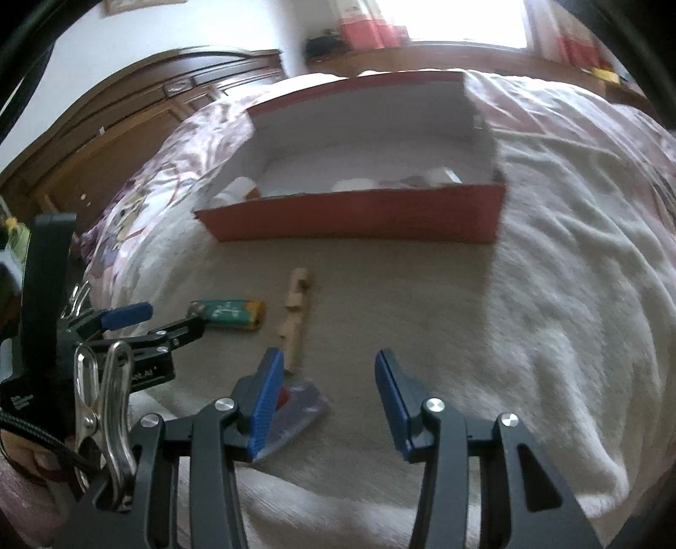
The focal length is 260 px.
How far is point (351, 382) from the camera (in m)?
0.144
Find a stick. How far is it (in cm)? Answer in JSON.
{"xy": [296, 317], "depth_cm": 17.6}
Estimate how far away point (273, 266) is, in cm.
21.7
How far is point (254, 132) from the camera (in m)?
0.300
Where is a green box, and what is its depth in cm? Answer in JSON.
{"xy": [228, 315], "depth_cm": 18.9}
